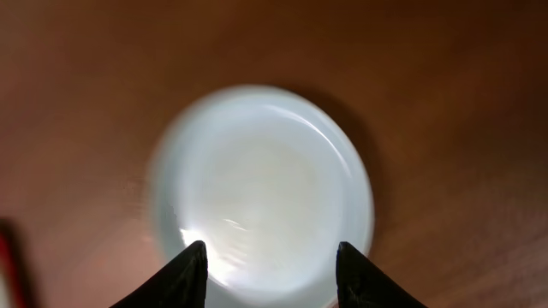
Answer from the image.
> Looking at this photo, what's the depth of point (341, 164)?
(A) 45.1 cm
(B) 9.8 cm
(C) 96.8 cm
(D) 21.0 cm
(D) 21.0 cm
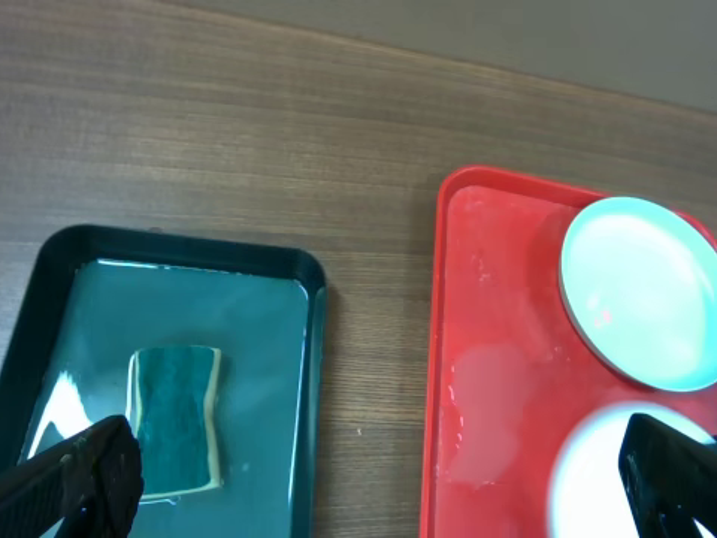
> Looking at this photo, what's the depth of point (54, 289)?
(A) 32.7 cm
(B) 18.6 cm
(A) 32.7 cm
